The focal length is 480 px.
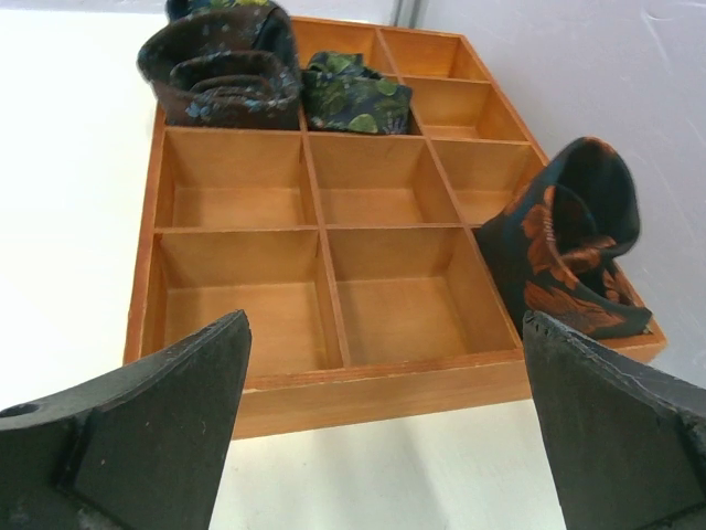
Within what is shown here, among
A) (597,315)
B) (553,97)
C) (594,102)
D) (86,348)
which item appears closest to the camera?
(597,315)

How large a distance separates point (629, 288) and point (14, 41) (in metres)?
0.503

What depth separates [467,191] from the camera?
0.361 metres

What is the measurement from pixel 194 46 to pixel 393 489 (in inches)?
11.71

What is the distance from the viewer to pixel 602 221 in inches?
9.15

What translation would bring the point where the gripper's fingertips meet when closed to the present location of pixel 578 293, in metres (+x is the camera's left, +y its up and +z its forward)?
(-0.087, 0.005, 0.049)

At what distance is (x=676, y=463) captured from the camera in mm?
66

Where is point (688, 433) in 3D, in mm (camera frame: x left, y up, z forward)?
(-47, -24, 63)

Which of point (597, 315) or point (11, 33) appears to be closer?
point (597, 315)

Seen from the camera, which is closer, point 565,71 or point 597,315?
point 597,315

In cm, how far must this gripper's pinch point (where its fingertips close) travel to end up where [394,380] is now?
6.8

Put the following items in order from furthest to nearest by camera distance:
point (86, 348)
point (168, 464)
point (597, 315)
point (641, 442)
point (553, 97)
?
point (553, 97) > point (86, 348) > point (597, 315) > point (168, 464) > point (641, 442)

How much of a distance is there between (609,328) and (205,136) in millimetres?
247

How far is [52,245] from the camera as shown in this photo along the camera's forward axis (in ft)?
0.933

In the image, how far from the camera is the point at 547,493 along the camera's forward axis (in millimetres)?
227

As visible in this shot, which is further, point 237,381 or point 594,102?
point 594,102

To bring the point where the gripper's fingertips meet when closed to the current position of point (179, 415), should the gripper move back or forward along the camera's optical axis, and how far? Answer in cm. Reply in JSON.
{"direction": "back", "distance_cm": 4.7}

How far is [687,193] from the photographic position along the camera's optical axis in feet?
0.953

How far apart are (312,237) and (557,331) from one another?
6.31 inches

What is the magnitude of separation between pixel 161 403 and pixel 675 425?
0.089 m

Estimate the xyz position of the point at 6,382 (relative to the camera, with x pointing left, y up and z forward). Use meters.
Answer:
(0.159, -0.054, 0.230)

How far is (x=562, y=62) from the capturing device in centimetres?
36.7

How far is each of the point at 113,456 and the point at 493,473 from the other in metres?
0.199

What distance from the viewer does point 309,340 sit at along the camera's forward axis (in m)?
0.261

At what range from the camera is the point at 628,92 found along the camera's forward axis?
0.318 metres

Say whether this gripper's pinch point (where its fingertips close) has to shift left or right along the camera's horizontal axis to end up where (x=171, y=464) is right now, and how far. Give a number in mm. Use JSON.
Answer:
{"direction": "left", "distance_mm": 47}

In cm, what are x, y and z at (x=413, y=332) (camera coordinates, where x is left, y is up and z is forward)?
(-3.5, -3.9, 27.3)
